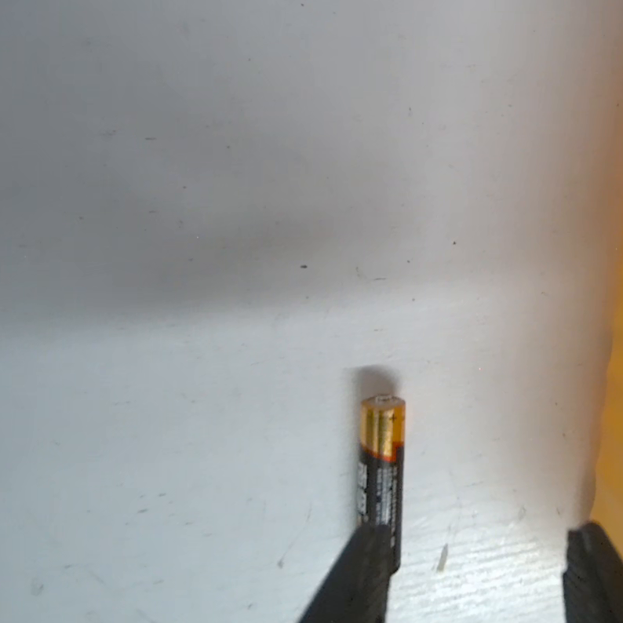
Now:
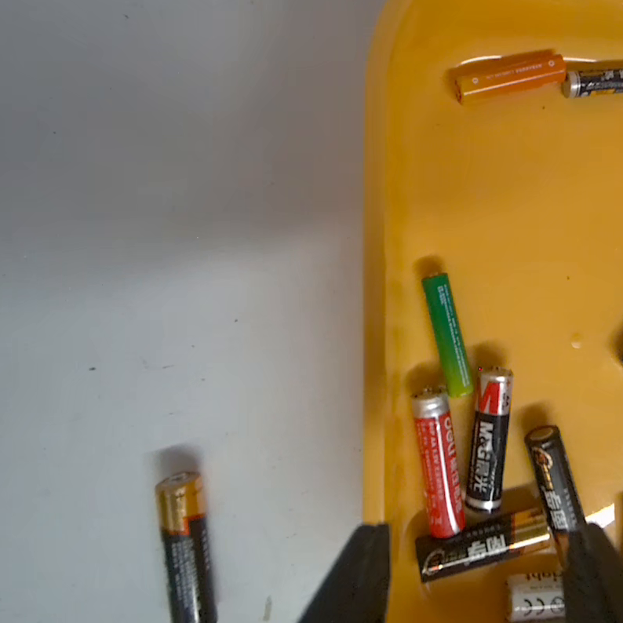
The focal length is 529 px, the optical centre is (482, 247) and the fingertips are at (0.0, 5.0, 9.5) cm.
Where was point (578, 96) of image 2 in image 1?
out of view
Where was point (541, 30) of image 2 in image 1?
out of view
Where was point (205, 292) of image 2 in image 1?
[429, 208]
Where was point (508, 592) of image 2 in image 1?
out of view
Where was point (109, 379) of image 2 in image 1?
[320, 281]
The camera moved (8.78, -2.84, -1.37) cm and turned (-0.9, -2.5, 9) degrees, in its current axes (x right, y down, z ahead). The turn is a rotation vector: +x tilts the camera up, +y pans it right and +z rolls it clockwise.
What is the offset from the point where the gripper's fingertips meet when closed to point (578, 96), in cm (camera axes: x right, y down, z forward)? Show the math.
Match in image 1: out of view, so can't triangulate
Depth: about 21.0 cm
Right of the camera: about 3.8 cm
Down from the camera: about -5.6 cm
Offset = (right, down, depth) - fingertips = (3.8, -5.6, 21.0) - (0.0, 5.0, 9.5) = (3.8, -10.6, 11.5) cm
Between the fingers? no
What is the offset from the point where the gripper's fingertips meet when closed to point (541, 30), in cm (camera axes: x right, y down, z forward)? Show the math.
Match in image 1: out of view, so can't triangulate
Depth: about 20.4 cm
Right of the camera: about 2.3 cm
Down from the camera: about -7.8 cm
Offset = (right, down, depth) - fingertips = (2.3, -7.8, 20.4) - (0.0, 5.0, 9.5) = (2.3, -12.8, 10.9) cm
Between the fingers? no
